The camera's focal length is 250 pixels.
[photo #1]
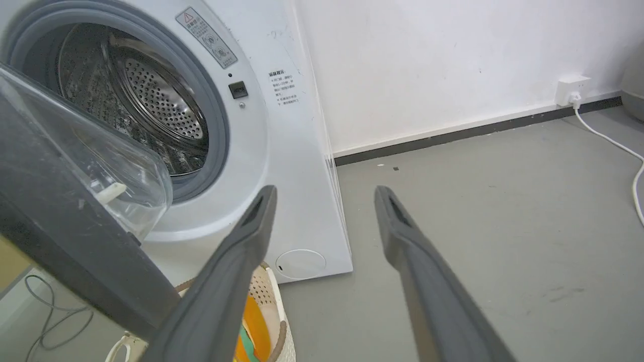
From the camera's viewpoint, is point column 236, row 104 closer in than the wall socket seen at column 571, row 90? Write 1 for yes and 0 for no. 1
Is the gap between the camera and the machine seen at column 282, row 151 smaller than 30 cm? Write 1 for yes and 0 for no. 0
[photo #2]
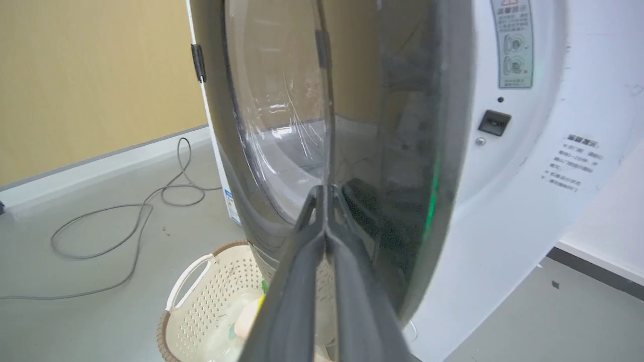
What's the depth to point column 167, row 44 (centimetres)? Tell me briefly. Roughly 89.0 cm from the viewpoint.
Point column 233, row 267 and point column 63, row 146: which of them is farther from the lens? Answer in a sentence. The more distant is point column 63, row 146.
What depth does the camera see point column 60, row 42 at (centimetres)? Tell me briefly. Maybe 66.6 cm.
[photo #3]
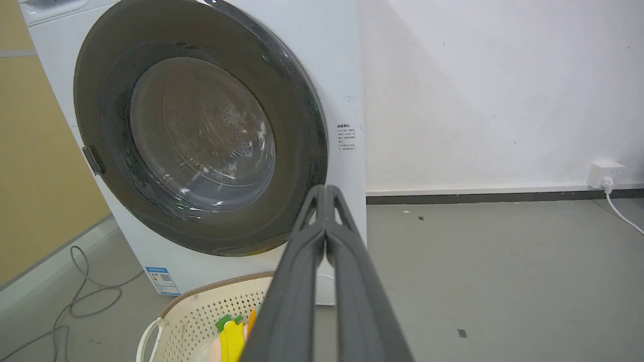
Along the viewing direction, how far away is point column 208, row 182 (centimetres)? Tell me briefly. About 56.4 cm from the camera.
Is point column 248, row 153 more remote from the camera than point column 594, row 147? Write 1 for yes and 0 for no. 0
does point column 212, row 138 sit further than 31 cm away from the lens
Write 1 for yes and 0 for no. 1
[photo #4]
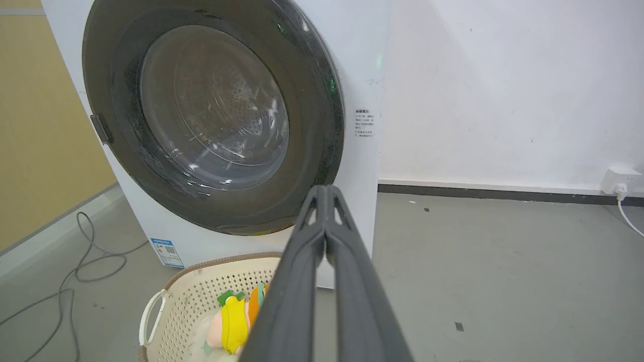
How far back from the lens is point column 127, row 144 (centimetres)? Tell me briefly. 49.4 cm or so.
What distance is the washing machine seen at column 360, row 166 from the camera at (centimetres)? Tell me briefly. Around 44.5 cm.
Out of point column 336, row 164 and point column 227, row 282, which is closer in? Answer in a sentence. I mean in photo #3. Pretty sure it's point column 336, row 164.
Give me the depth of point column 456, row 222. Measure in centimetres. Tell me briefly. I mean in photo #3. Close to 90.9 cm.
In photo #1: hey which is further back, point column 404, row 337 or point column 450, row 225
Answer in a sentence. That would be point column 450, row 225.
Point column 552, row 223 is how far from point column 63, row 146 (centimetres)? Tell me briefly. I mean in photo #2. ~122.8 cm
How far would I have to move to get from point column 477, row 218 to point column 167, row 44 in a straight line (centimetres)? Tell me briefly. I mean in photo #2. Close to 110.1 cm.
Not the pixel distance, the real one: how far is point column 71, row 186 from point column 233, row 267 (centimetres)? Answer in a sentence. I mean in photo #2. It's about 79.8 cm.
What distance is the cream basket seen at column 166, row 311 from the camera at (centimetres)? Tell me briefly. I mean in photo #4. Roughly 50.4 cm from the viewpoint.
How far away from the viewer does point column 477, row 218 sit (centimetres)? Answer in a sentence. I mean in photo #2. The depth is 27.7 cm.
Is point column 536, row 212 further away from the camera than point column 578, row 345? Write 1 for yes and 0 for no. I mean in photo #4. 1
